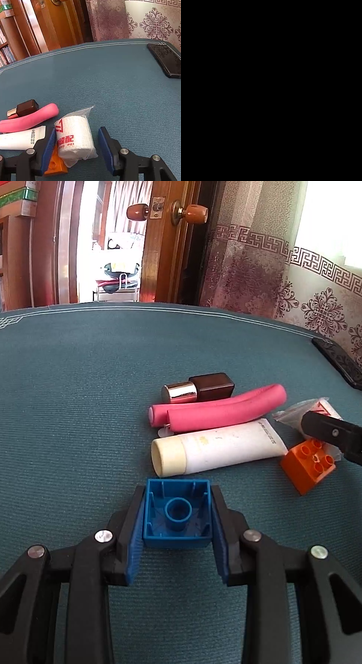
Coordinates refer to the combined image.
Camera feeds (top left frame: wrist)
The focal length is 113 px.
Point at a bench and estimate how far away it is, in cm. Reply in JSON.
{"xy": [133, 98], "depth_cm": 14.6}
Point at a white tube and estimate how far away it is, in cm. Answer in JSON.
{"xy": [17, 139], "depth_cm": 12.9}
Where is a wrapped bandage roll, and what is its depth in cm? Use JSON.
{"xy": [76, 137], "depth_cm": 9.8}
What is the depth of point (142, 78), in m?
0.17
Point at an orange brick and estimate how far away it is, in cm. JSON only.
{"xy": [56, 167], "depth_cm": 9.5}
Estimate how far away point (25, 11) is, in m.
0.81
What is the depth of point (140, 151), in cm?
9.6
